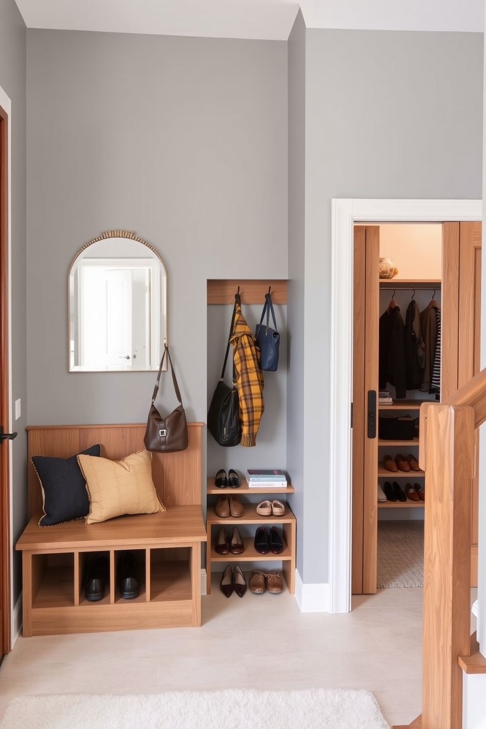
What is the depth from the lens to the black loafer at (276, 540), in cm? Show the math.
Opposite edges: (275, 526), (275, 554)
Real size across the view ≈ 15.0 cm
Apparent size = 554 - 526 = 28 px
Focal length ≈ 610 px
Distance = focal length * real size / apparent size = 610 * 15.0 / 28 = 326.8 cm
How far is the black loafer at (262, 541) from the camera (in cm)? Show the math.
Opposite edges: (260, 526), (262, 554)
Real size across the view ≈ 15.5 cm
Apparent size = sqrt((262 - 260)^2 + (554 - 526)^2) = 28 px
Distance = focal length * real size / apparent size = 610 * 15.5 / 28 = 337.7 cm
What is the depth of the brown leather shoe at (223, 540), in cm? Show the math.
Opposite edges: (222, 527), (222, 554)
Real size across the view ≈ 15.2 cm
Apparent size = 554 - 527 = 27 px
Distance = focal length * real size / apparent size = 610 * 15.2 / 27 = 343.4 cm
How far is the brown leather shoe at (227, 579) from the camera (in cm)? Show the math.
Opposite edges: (228, 564), (228, 598)
Real size across the view ≈ 18.0 cm
Apparent size = 598 - 564 = 34 px
Distance = focal length * real size / apparent size = 610 * 18.0 / 34 = 322.9 cm
